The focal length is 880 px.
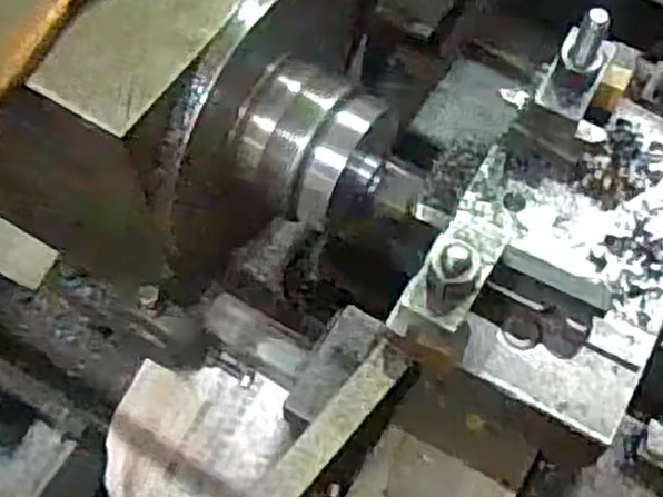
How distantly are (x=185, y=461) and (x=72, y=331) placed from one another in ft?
0.418

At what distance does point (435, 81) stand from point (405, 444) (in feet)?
1.288

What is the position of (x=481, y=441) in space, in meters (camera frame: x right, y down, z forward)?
(0.072, 0.092, 0.425)

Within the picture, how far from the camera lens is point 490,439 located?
0.426 meters

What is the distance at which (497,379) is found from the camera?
15.48 inches

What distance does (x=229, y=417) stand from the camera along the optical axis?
0.565m

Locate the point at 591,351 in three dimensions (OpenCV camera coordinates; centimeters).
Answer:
(12.0, 4.7, 40.2)

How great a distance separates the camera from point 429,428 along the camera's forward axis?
42.5 cm

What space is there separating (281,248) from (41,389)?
22.1cm

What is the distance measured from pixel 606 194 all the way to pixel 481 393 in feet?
0.384

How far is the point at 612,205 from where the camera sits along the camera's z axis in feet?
1.421

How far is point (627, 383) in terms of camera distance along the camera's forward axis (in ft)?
1.294

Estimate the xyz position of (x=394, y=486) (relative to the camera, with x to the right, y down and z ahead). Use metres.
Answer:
(0.030, 0.110, 0.414)

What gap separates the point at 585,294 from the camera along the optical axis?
39.5 cm

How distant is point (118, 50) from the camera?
35.6cm

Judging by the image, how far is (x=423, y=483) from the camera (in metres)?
0.413
